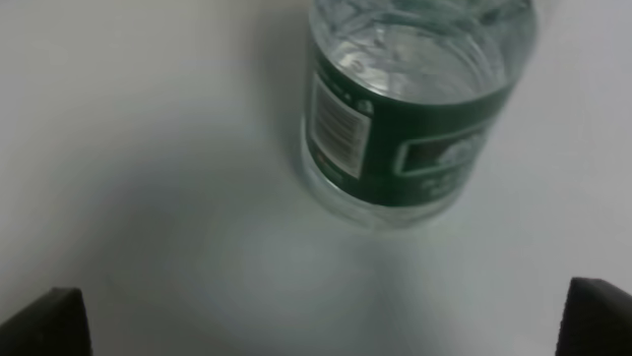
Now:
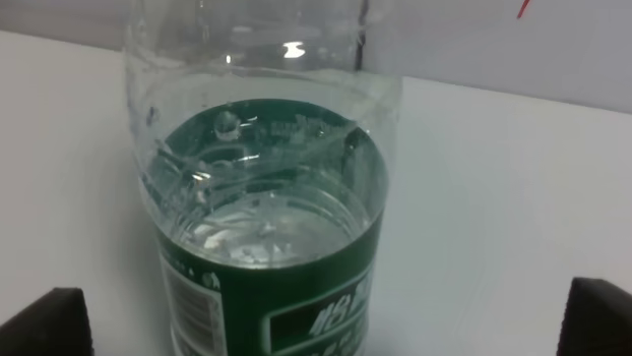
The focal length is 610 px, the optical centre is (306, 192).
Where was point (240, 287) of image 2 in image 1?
[390, 116]
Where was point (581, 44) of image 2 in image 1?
out of view
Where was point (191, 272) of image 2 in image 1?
[347, 96]
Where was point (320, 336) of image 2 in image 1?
[444, 165]
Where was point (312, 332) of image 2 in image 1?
[439, 161]
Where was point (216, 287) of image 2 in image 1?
[368, 113]
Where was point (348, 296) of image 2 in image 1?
[475, 136]
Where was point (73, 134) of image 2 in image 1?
out of view
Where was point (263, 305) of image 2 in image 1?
[406, 133]
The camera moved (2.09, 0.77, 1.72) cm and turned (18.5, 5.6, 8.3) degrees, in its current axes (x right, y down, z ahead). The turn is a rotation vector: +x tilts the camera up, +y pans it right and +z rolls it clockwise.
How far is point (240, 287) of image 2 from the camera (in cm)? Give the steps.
In image 1: (390, 116)
Lens distortion: small
Without the rotation = (390, 116) rotated by (-18.5, -5.6, -8.3) degrees = (333, 307)
Disparity in x = 333 - 240 = 93 px
Pixels from centre = 333 - 306 = 27 px
Depth = (focal length × move right - pixels from centre × move ahead) / disparity = (610 × 2.09 - 27 × 1.72) / 93 = (1274.9 - 46.44) / 93 = 1228.46 / 93 = 13.2 cm
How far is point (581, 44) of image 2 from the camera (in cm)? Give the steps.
In image 1: out of view, so can't triangulate
Depth ≈ 30.4 cm
